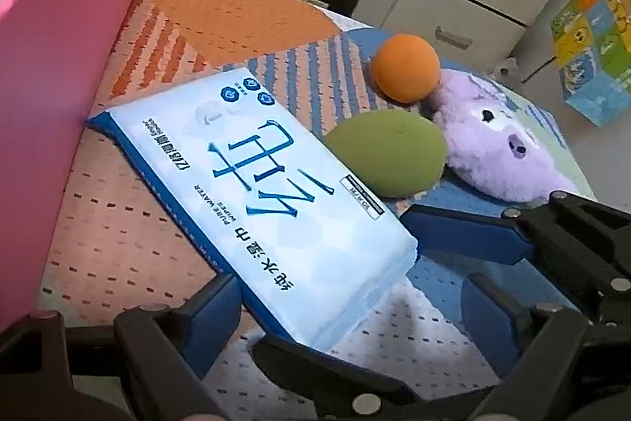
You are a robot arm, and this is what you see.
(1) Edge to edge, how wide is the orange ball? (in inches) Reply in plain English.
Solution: The orange ball: about 1.7 inches.
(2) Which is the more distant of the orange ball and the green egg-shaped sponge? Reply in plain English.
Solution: That's the orange ball.
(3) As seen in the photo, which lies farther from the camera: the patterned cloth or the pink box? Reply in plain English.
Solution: That would be the patterned cloth.
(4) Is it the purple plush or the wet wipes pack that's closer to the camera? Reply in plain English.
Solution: That's the wet wipes pack.
